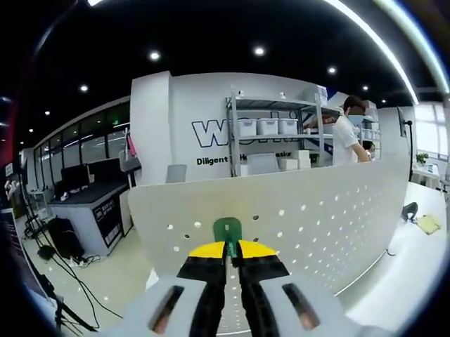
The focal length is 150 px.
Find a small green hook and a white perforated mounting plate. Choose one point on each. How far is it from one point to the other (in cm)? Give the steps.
Small green hook: at (227, 230), depth: about 12.2 cm
White perforated mounting plate: at (302, 210), depth: about 13.3 cm
Offset in the image plane: about 7.7 cm
Depth offset = 13.3 - 12.2 = 1.1 cm
Distance = sqrt(offset in the image plane^2 + depth offset^2) = sqrt(7.7^2 + 1.1^2) = 7.8 cm
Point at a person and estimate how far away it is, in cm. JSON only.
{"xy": [346, 137], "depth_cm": 107.6}
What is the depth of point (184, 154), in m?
2.465
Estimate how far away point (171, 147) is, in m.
2.413
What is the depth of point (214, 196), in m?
0.118
